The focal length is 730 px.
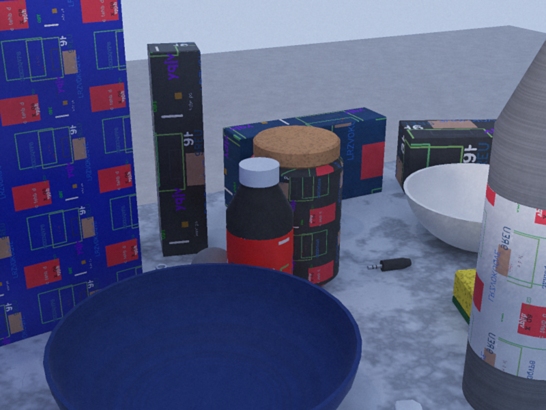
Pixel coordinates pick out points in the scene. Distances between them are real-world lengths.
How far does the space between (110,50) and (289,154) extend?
15.4 centimetres

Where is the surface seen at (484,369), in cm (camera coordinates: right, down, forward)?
(13.3, 10.4, 45.8)

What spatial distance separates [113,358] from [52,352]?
0.059 metres

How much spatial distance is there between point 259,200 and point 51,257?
0.160 metres

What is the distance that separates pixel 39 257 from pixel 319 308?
0.208m

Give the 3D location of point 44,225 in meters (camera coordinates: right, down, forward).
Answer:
(-0.166, 0.015, 0.527)

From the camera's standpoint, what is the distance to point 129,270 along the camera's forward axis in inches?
22.82

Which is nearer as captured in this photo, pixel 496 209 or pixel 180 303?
pixel 496 209

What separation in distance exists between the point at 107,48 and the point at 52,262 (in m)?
0.162

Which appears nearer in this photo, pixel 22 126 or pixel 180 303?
pixel 22 126

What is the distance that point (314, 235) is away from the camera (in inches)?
23.27

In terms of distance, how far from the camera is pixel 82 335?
0.487m

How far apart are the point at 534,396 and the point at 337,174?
228mm

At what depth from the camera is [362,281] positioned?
2.073 ft

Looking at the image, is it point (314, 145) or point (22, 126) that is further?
point (314, 145)

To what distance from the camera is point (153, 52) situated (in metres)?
0.600

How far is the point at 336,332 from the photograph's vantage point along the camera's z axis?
0.489 metres

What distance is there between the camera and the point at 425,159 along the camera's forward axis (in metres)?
0.787

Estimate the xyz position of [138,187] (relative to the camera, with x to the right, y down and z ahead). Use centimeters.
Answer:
(-54.0, -7.0, 292.1)

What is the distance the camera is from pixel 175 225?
0.664m

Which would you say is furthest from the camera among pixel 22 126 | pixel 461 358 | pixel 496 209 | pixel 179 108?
pixel 179 108

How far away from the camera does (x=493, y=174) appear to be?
0.423m

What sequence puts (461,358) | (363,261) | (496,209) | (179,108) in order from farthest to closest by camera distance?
1. (363,261)
2. (179,108)
3. (461,358)
4. (496,209)
